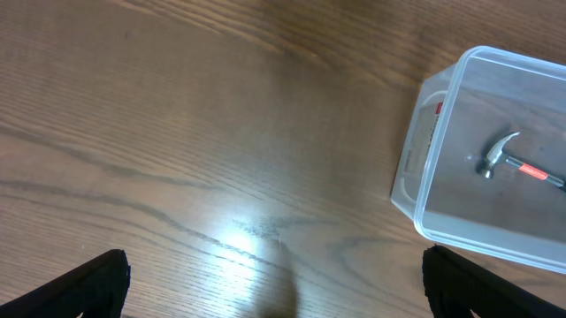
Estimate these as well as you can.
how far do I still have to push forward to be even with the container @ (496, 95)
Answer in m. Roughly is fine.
That'd be 0.28 meters.
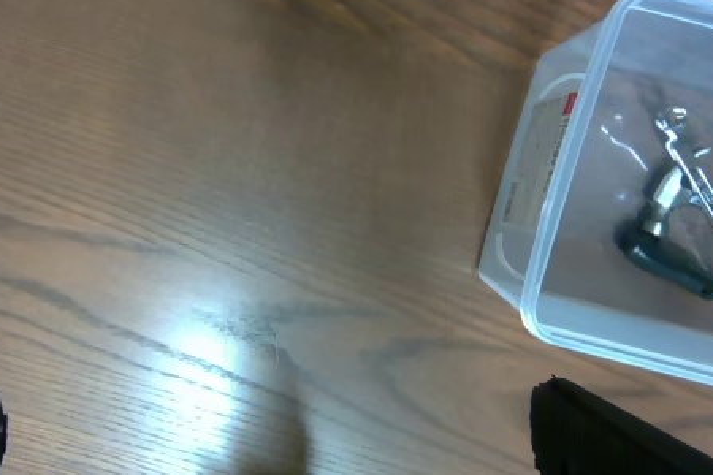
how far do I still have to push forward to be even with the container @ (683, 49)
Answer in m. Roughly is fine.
That'd be 0.25 meters.
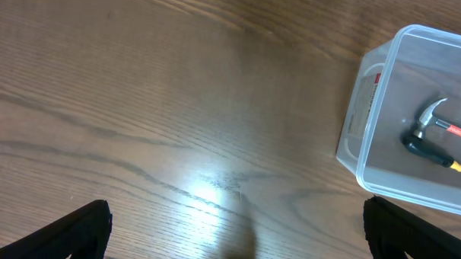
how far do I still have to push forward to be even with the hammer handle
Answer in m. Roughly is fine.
That'd be 0.25 meters.
